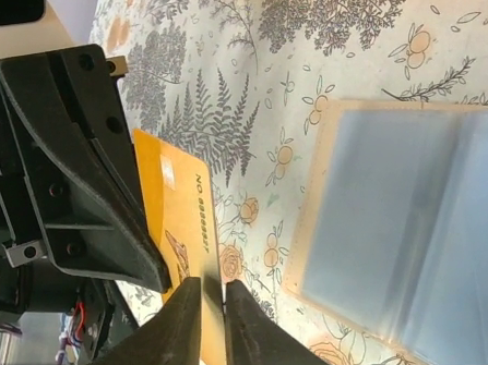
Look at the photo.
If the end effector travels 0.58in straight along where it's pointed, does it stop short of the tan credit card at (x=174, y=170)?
Yep
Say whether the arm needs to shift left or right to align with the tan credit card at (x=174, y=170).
Confirmed: left.
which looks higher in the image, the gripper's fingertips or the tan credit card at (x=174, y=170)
The tan credit card at (x=174, y=170) is higher in the image.
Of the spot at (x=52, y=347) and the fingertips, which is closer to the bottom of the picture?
The spot at (x=52, y=347) is nearer the bottom of the picture than the fingertips.
